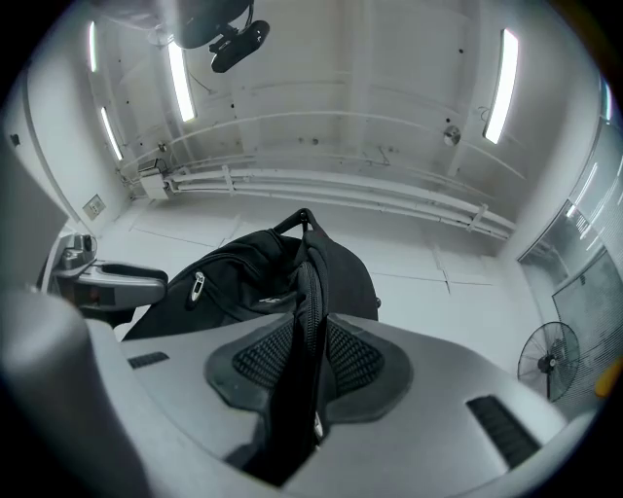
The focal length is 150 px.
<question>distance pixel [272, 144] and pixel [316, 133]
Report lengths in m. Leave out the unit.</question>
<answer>0.71</answer>
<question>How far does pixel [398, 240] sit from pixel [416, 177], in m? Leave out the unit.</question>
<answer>0.97</answer>
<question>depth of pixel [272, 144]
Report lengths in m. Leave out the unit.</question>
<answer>1.99</answer>
